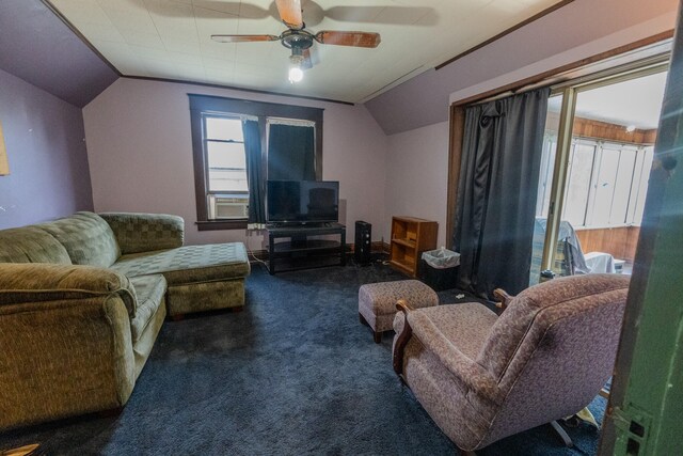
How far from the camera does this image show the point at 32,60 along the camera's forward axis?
87.0 inches

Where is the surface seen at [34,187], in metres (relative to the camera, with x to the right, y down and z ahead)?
(-2.57, -0.34, 2.43)

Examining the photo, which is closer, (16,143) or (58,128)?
(16,143)

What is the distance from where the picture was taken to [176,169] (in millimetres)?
3822

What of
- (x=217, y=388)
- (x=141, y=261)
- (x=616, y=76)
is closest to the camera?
(x=217, y=388)

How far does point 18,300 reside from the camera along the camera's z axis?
130 centimetres

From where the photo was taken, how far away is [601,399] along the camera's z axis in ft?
5.72

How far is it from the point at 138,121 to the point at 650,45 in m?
4.75

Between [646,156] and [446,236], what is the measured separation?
220 centimetres

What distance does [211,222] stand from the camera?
406 cm

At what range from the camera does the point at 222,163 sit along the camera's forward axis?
411 cm

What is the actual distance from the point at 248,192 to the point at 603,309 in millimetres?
4013

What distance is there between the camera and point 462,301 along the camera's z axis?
10.0 ft

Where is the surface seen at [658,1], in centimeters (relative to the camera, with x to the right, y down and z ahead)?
(180, -128, 165)

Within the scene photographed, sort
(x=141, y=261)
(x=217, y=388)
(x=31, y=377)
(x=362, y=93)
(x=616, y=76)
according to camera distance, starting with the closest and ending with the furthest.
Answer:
(x=31, y=377), (x=217, y=388), (x=616, y=76), (x=141, y=261), (x=362, y=93)

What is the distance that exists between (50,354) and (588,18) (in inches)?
144

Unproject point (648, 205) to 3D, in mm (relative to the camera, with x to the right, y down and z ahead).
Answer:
(401, -29, 379)

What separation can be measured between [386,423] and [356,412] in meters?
0.17

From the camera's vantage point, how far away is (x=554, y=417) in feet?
4.17

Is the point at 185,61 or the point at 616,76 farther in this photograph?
the point at 185,61

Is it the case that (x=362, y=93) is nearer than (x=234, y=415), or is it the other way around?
(x=234, y=415)

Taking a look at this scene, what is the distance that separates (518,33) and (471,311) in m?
2.14

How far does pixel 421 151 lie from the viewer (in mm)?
4141
